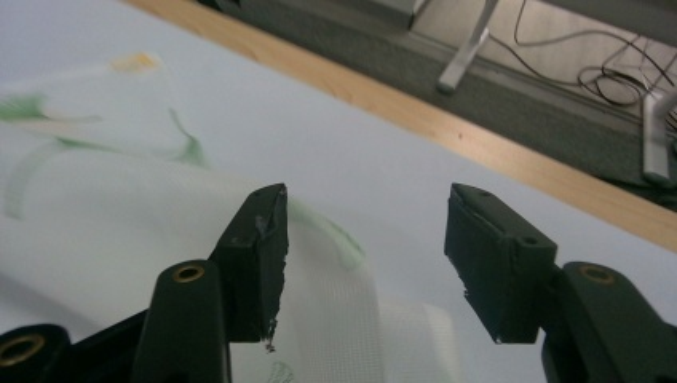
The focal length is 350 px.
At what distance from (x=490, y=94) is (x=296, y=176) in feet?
4.449

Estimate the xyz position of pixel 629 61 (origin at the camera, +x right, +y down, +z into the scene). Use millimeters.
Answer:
(1303, -580, 1539)

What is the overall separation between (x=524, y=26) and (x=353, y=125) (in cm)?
180.7

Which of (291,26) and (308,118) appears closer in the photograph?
(308,118)

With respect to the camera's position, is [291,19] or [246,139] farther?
[291,19]

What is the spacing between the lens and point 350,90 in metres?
0.297

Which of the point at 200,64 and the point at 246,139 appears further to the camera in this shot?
the point at 200,64

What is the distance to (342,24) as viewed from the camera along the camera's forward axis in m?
1.488

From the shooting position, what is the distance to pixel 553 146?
4.106 feet

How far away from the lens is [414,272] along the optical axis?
0.630ft

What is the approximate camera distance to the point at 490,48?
1.520 m

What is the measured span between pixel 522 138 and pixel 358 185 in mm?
1237

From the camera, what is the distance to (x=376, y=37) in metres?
1.472

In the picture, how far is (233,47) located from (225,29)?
2.5 cm

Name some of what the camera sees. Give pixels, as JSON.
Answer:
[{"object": "cloth", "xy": [336, 318]}]

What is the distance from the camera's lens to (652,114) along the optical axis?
1.322 meters

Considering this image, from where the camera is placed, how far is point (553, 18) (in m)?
1.717

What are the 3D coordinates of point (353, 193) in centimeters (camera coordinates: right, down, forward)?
(1.0, 0.2, 21.5)
